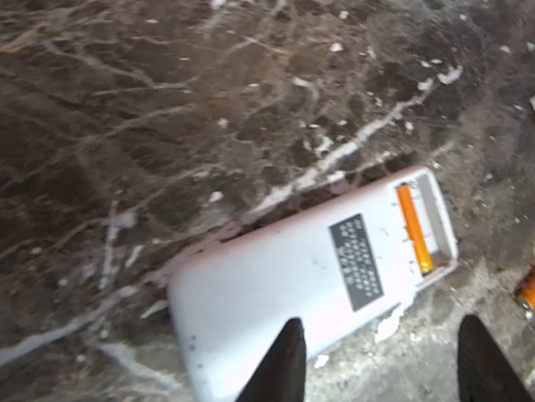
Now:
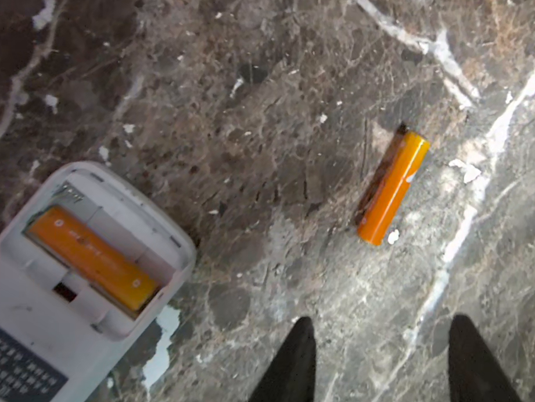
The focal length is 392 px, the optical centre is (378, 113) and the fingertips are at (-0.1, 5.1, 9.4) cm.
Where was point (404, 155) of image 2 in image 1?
out of view
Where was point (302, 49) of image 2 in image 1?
[519, 178]
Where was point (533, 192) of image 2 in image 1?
out of view
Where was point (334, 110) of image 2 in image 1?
[523, 219]
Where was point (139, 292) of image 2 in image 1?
[428, 262]
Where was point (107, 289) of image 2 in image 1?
[417, 249]
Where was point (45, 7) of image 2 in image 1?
[426, 82]
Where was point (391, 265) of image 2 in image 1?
[524, 333]
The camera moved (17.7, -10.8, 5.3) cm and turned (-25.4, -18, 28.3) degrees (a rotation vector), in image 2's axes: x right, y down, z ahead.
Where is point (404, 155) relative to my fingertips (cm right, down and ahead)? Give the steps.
In image 1: out of view, so can't triangulate
Depth by eye ≈ 14.8 cm
Right of the camera = (x − centre x) × depth / focal length = (404 − 378) × 14.8 / 392 = 1.0 cm
Down from the camera = (y − centre y) × depth / focal length = (155 − 113) × 14.8 / 392 = 1.6 cm
From the fingertips = (right, down, depth) − fingertips = (1.0, 1.6, 14.8) − (-0.1, 5.1, 9.4) = (1.1, -3.5, 5.4) cm
Would closing now pinch that exact spot? no
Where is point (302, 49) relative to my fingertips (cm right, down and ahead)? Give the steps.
In image 1: (519, 178)
Lens distortion: small
Corrected for the turn = (519, 178) rotated by (25.4, 18, -28.3) degrees = (666, -133)
Disparity in x = 666 − 302 = 364 px
Pixels from centre = 666 − 378 = 288 px
Depth = (focal length × move right − pixels from centre × move ahead) / disparity = (392 × 17.7 − 288 × 5.3) / 364 = (6938.4 − 1526.4) / 364 = 5412 / 364 = 14.9 cm
Right of the camera ≈ -2.9 cm
Down from the camera ≈ -2.2 cm
From the fingertips = (right, down, depth) − fingertips = (-2.9, -2.2, 14.9) − (-0.1, 5.1, 9.4) = (-2.8, -7.3, 5.5) cm
Would closing now pinch that exact spot? no
